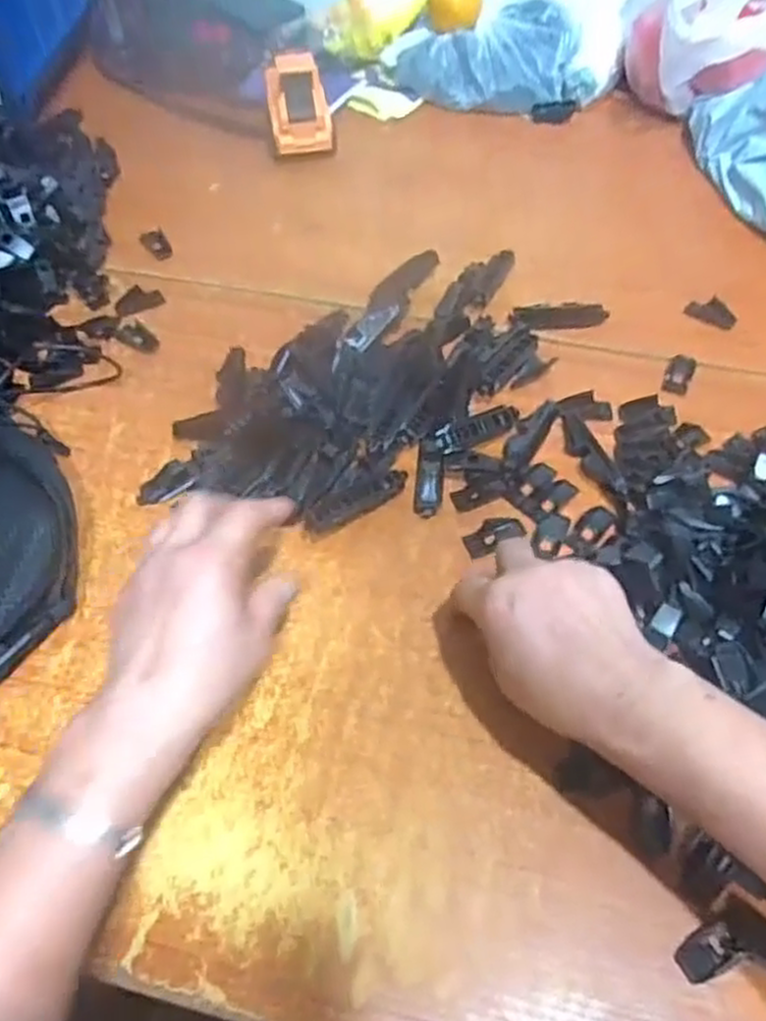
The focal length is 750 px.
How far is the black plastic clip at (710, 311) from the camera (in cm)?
62.2
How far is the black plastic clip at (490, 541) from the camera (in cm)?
50.2
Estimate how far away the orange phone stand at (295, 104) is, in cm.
74.8
